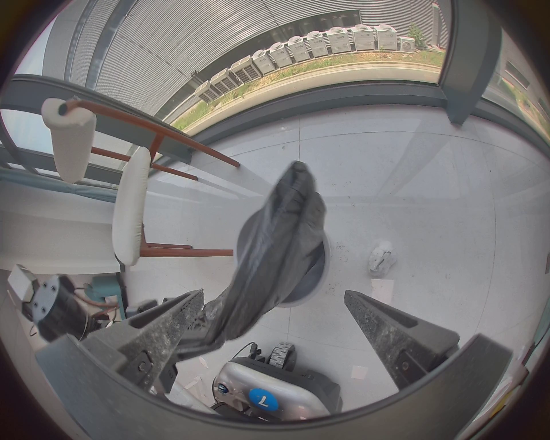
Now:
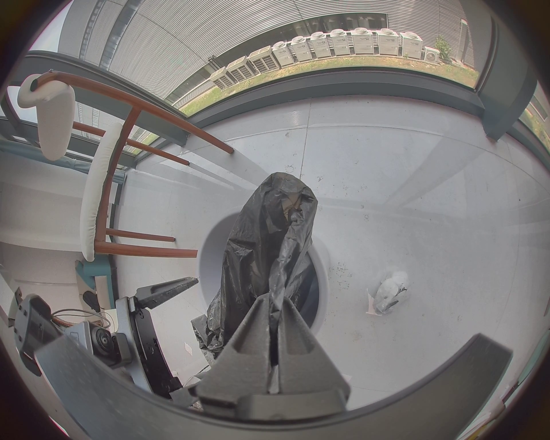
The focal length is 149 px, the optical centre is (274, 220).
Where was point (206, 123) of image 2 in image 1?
[209, 141]
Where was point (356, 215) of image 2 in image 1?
[345, 204]
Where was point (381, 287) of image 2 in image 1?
[371, 254]
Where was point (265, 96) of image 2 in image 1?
[261, 116]
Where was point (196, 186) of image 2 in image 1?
[208, 198]
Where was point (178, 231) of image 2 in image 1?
[195, 239]
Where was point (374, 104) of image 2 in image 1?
[350, 114]
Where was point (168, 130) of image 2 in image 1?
[172, 150]
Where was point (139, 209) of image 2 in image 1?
[147, 227]
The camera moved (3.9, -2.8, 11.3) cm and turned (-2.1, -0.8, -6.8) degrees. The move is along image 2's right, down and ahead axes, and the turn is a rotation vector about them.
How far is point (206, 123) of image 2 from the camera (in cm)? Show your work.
Same point in image 1: (209, 141)
Lens distortion: too large to triangulate
Estimated depth ≈ 67.1 cm
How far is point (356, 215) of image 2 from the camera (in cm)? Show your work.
Same point in image 1: (345, 204)
Lens distortion: too large to triangulate
Estimated depth ≈ 34.7 cm
